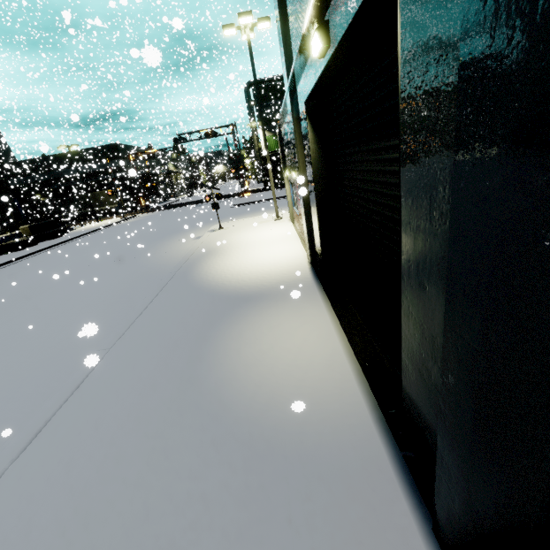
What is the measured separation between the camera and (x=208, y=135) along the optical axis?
36335 millimetres

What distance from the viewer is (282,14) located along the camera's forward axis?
6783 millimetres

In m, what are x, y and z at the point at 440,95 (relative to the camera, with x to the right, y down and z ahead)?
(1.00, -1.08, 1.72)

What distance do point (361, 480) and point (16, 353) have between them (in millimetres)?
8951

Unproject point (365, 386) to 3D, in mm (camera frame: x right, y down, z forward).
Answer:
(1293, 1604, 4031)

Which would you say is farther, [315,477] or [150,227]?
[150,227]

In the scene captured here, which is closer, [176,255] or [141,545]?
[141,545]

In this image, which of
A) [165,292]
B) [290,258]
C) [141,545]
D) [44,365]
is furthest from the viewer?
[290,258]

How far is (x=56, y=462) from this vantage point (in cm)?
371

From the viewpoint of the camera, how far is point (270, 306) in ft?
22.7

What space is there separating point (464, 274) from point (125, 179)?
184 feet

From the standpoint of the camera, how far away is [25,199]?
145 feet

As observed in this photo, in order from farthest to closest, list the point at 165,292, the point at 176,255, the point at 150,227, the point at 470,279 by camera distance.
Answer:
the point at 150,227, the point at 176,255, the point at 165,292, the point at 470,279

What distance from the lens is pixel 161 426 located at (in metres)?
3.97

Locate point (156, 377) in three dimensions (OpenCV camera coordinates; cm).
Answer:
(-214, 184, 506)

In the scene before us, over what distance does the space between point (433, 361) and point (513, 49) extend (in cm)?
209

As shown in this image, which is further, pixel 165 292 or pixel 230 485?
pixel 165 292

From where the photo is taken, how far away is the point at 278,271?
9150 mm

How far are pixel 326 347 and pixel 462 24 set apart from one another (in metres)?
4.49

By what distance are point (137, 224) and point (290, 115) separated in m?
28.7

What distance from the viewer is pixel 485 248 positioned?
126 cm

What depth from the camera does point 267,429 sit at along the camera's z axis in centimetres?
365

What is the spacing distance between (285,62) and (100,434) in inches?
342
